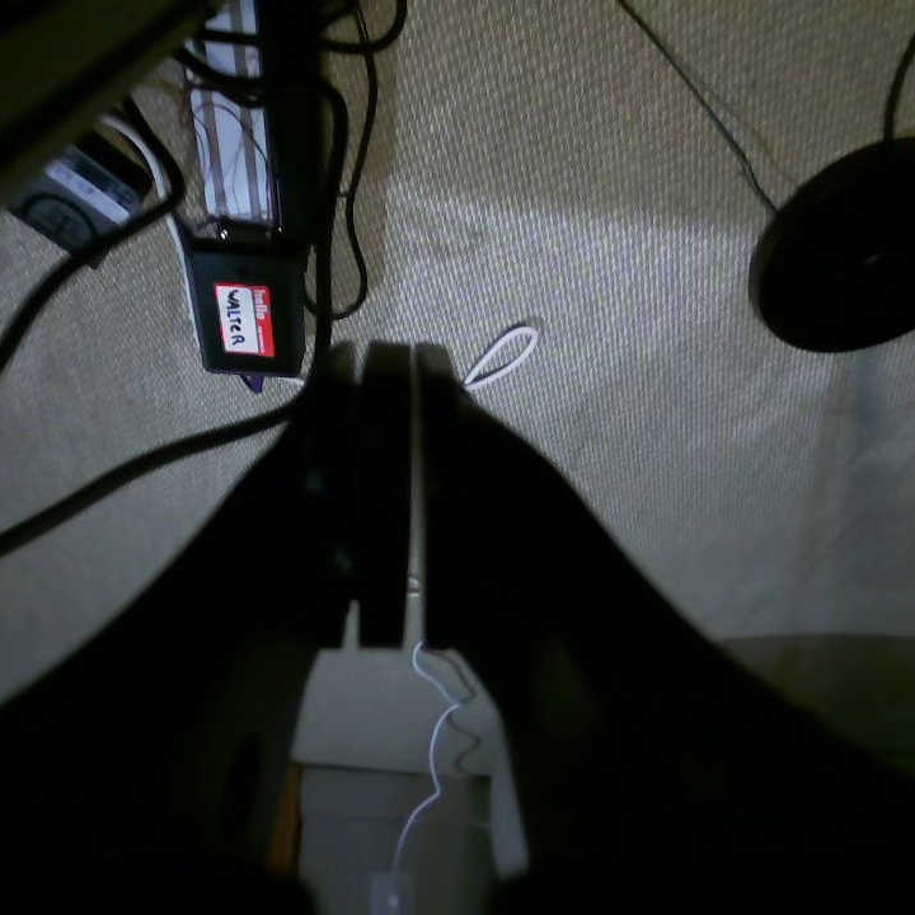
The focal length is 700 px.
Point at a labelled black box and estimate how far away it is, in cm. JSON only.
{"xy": [245, 318], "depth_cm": 64.1}
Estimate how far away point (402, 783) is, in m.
1.480
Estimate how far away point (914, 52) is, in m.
0.540
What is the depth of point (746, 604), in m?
1.036
